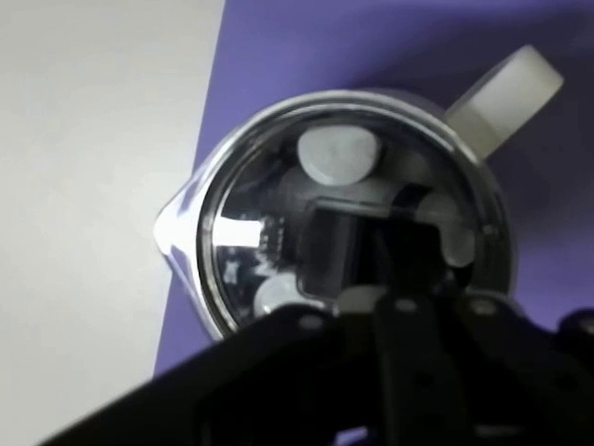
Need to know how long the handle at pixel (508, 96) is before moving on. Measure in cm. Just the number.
3.0
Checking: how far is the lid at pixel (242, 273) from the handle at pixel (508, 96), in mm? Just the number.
85
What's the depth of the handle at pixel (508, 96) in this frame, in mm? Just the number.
176
